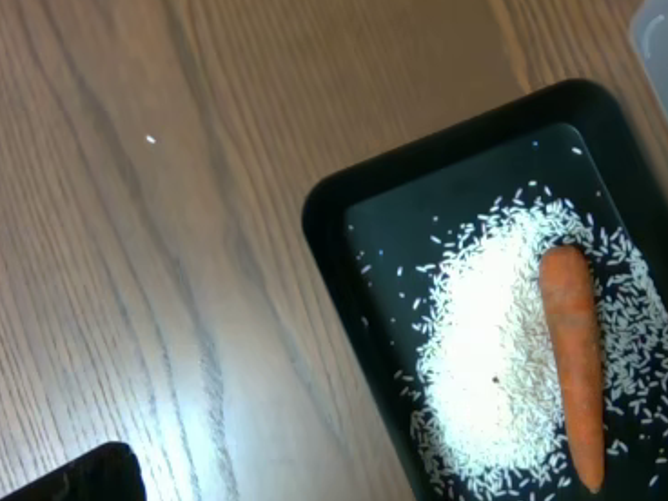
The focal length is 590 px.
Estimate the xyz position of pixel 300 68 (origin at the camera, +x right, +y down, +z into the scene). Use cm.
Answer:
(-1.9, -11.2, 37.2)

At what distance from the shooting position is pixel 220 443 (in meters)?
0.342

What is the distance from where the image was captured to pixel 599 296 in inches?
13.01

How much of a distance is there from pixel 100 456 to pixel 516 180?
300mm

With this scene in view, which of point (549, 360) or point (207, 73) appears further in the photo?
point (207, 73)

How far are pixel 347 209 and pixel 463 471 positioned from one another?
0.165 meters

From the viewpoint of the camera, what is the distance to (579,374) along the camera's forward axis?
30.7 centimetres

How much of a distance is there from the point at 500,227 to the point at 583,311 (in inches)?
2.73

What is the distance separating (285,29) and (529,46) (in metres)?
0.153

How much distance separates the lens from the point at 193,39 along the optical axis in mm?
382

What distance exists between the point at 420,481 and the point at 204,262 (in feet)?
0.580

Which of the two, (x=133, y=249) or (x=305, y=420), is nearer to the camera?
(x=305, y=420)

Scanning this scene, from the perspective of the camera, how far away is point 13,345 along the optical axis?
1.191 feet

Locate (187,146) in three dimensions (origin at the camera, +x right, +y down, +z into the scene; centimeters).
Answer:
(-8.6, -6.3, 37.2)

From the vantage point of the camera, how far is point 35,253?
14.59 inches

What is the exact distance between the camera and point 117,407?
35.1 centimetres

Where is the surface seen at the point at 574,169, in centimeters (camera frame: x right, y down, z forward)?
(14.7, -4.9, 34.4)

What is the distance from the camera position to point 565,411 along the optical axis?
31.5cm

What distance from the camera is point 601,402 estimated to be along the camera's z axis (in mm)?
321

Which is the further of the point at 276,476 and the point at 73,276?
the point at 73,276

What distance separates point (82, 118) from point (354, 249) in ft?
0.603
